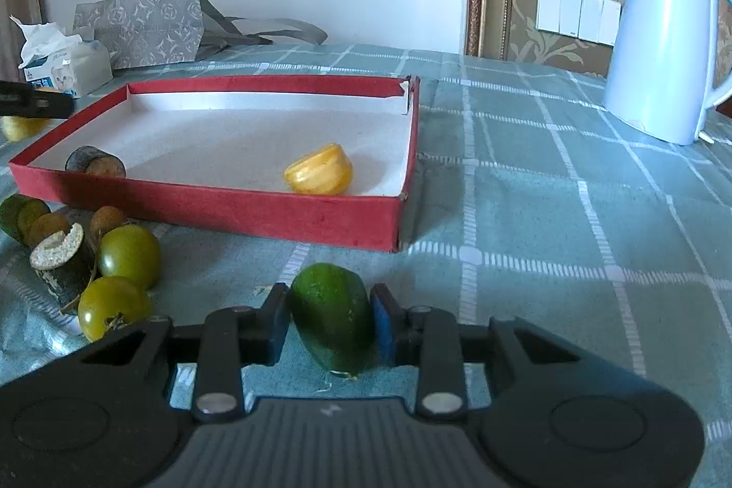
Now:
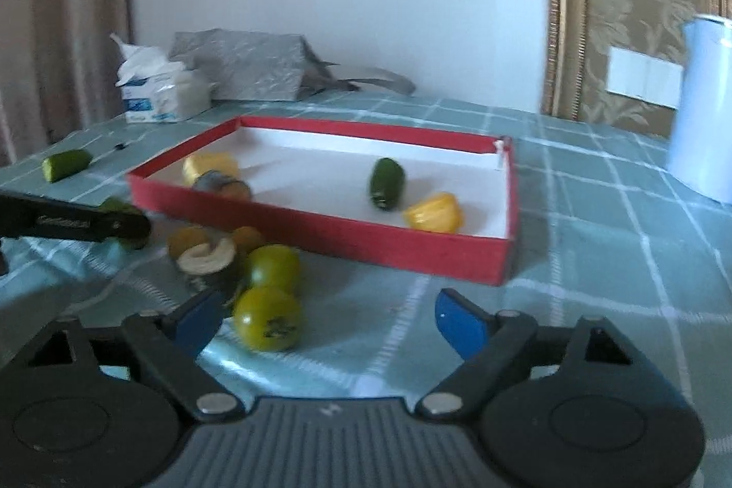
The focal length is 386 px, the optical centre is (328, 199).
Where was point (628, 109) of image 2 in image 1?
[561, 47]
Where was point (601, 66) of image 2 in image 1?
[529, 3]
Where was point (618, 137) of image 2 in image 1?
[549, 75]
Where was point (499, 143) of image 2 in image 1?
[405, 84]
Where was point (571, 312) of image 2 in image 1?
[488, 281]
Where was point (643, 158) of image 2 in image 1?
[578, 96]
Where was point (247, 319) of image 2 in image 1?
[88, 317]
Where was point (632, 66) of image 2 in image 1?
[563, 2]
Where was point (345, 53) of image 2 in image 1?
[255, 7]
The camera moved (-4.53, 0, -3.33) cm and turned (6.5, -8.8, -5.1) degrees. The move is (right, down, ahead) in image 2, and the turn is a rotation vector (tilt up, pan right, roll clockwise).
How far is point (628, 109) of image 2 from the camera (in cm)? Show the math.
In image 1: (561, 47)
Lens distortion: too large to triangulate
Depth by eye ≈ 56.4 cm
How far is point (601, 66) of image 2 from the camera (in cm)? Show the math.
In image 1: (529, 3)
Lens distortion: too large to triangulate
Depth by eye ≈ 55.9 cm
